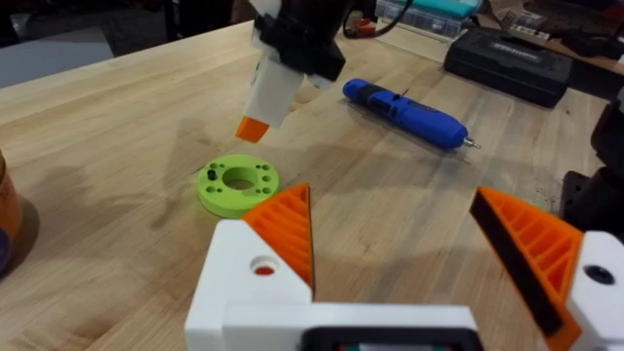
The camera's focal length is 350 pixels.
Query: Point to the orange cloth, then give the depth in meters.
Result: Not in the image
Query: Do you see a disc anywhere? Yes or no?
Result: Yes
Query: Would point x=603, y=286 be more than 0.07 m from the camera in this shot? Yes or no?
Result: Yes
